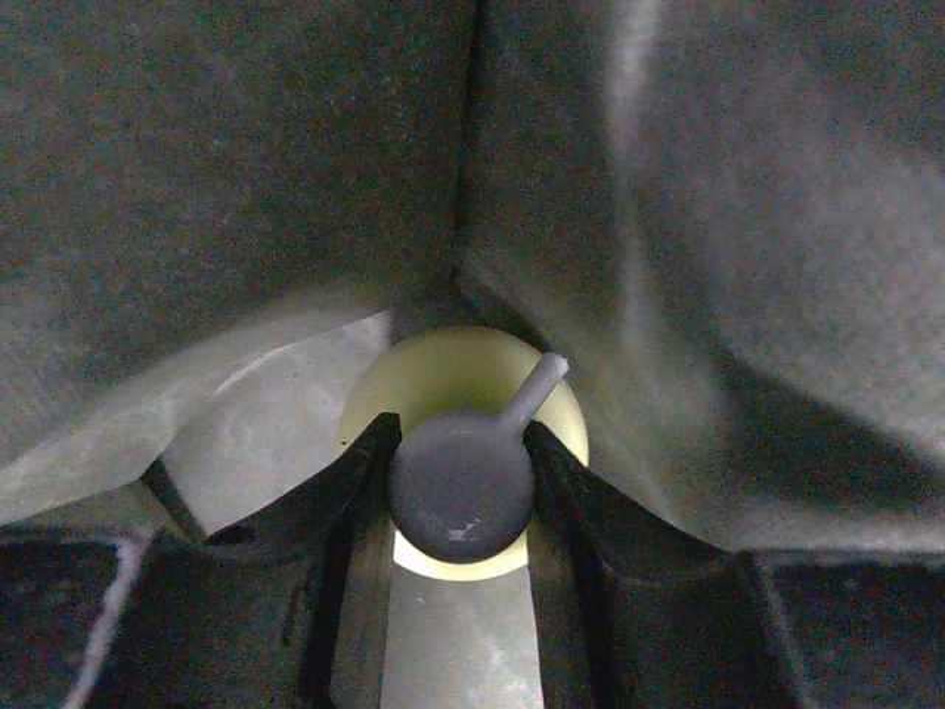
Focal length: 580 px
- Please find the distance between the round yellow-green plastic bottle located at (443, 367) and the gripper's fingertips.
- 2cm
